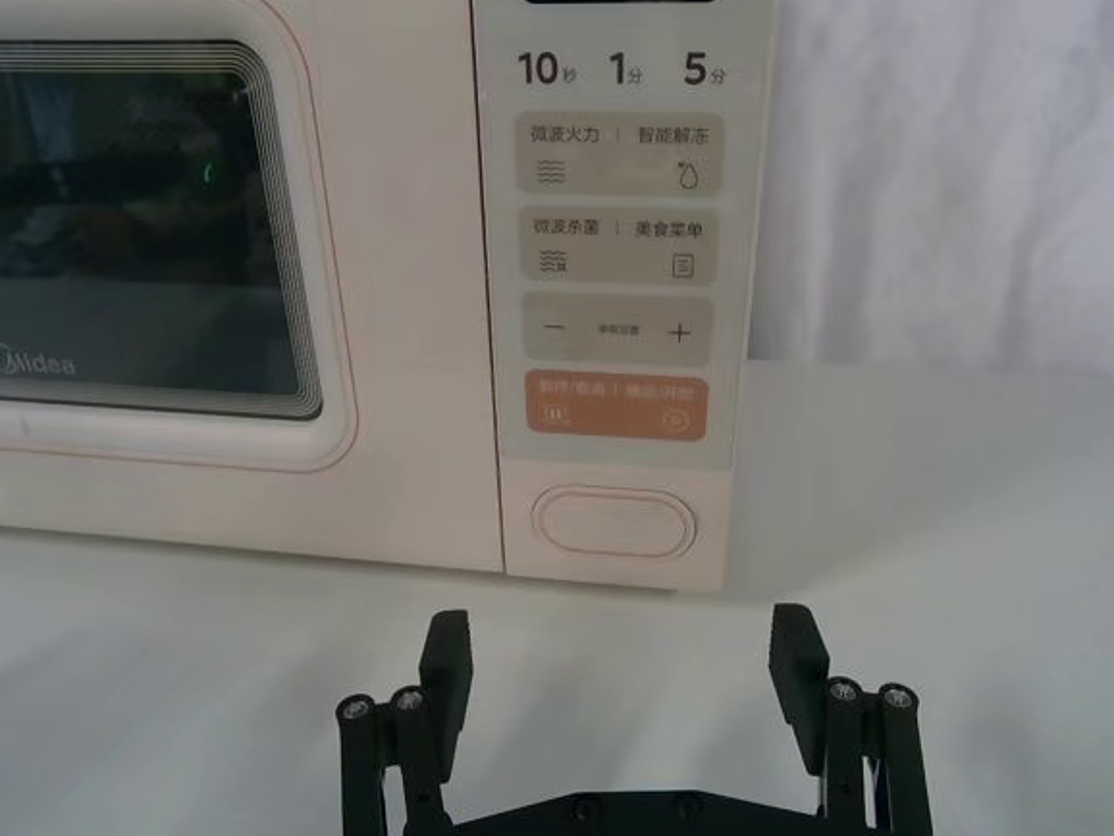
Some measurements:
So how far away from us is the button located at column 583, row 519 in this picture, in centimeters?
About 26.5 cm.
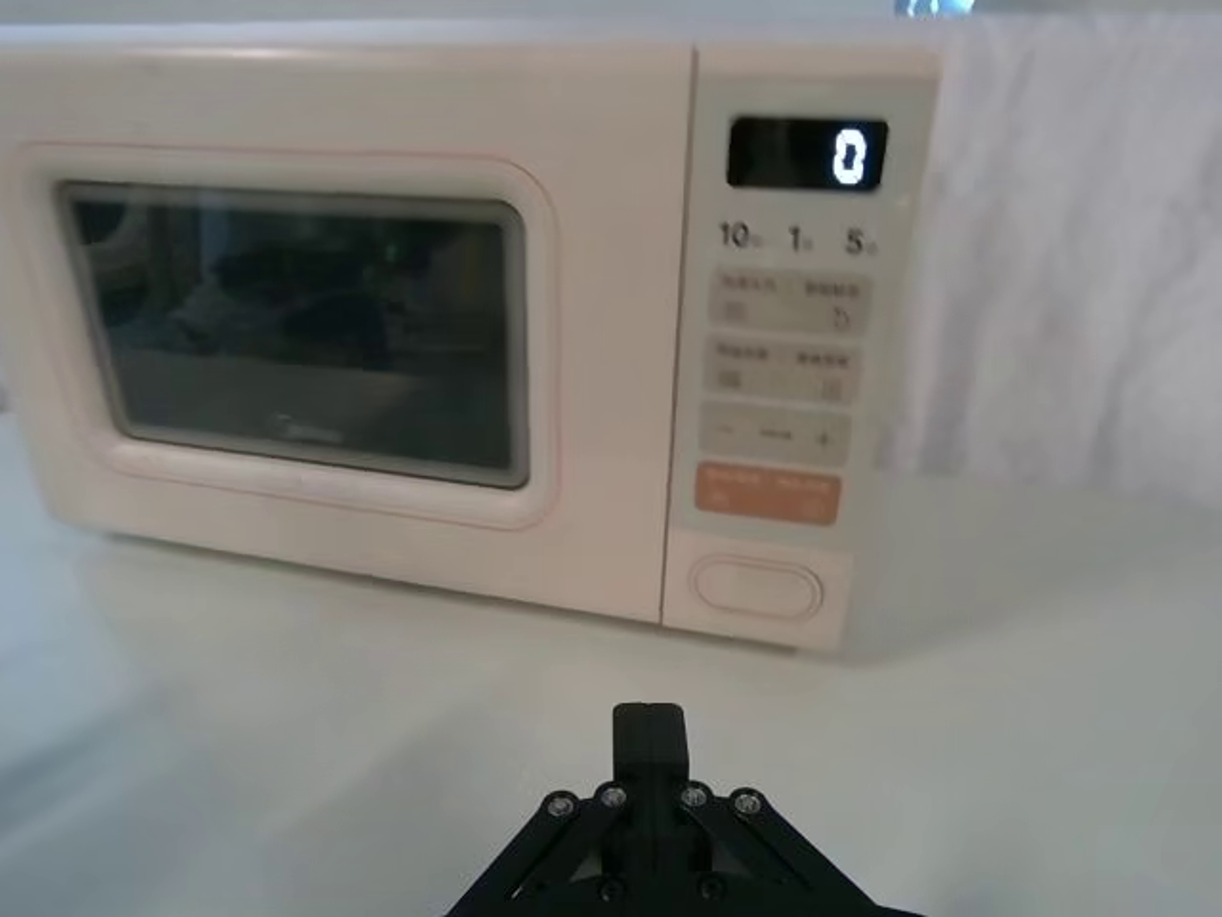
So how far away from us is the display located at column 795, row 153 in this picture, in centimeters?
About 25.4 cm.
